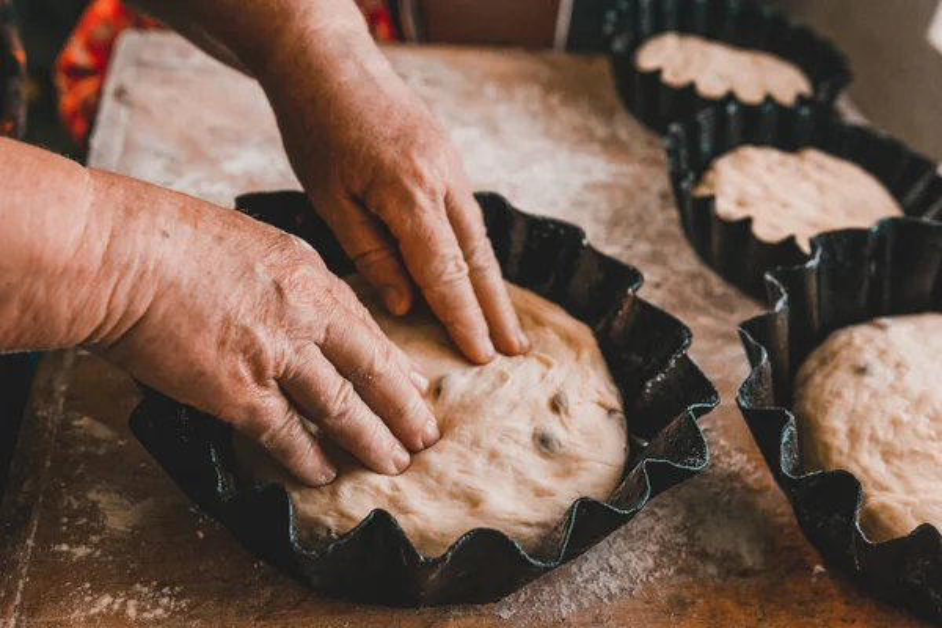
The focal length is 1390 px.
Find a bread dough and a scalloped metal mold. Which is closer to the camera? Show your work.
Bread dough: at (485, 438), depth ≈ 61.6 cm
Scalloped metal mold: at (479, 551), depth ≈ 54.0 cm
Compare the depths: 54.0 < 61.6
Closer: scalloped metal mold
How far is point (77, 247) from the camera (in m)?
0.50
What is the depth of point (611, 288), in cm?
69.0
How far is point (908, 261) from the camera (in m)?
0.73
